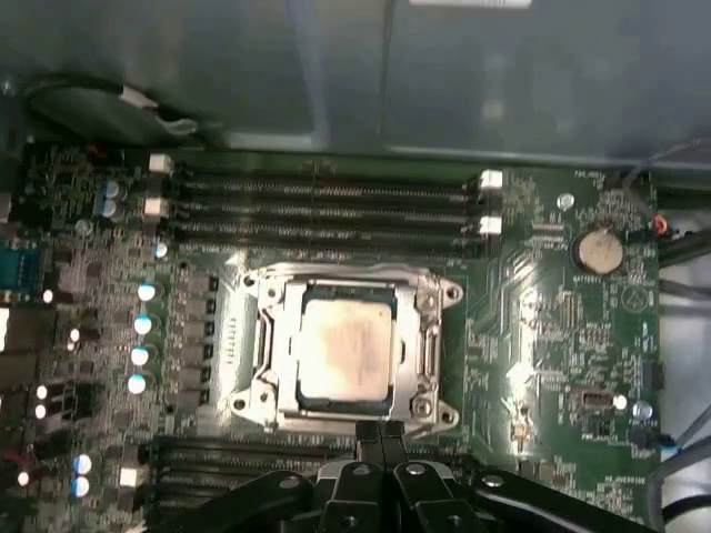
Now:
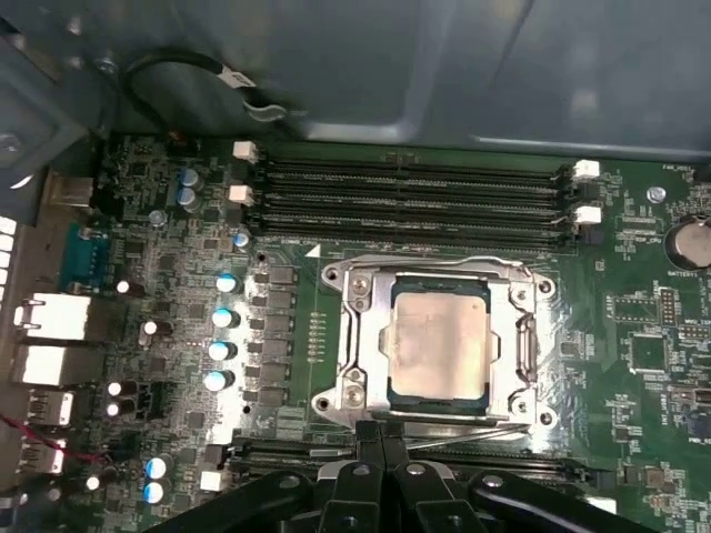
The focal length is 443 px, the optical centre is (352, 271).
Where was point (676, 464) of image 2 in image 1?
[568, 459]
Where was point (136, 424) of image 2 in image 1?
[63, 424]
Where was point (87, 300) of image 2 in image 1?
[7, 312]
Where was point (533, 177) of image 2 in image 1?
[445, 185]
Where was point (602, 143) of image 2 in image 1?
[515, 151]
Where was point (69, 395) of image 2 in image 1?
[1, 398]
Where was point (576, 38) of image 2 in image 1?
[445, 66]
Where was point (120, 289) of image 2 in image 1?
[45, 298]
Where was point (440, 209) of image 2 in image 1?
[354, 217]
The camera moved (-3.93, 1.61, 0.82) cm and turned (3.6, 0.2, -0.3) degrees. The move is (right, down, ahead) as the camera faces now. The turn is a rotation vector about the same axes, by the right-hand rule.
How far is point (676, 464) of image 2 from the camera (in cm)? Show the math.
In image 1: (568, 459)
Lens distortion: small
With the camera's turn undone = (568, 459) rotated by (-3.6, -0.2, 0.3) degrees = (571, 494)
Parallax in x = 571 - 676 = -105 px
Pixels from centre = 571 - 352 = 219 px
Depth = (focal length * move right - pixels from centre * move ahead) / parallax = (443 * (-3.93) - 219 * 0.82) / (-105) = (-1740.99 - 179.58) / (-105) = -1920.57 / (-105) = 18.3 cm
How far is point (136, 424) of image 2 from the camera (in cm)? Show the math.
In image 1: (63, 424)
Lens distortion: small
With the camera's turn undone = (63, 424) rotated by (-3.6, -0.2, 0.3) degrees = (53, 455)
Parallax in x = 53 - 136 = -83 px
Pixels from centre = 53 - 352 = -299 px
Depth = (focal length * move right - pixels from centre * move ahead) / parallax = (443 * (-3.93) - (-299) * 0.82) / (-83) = (-1740.99 - (-245.18)) / (-83) = -1495.81 / (-83) = 18.0 cm
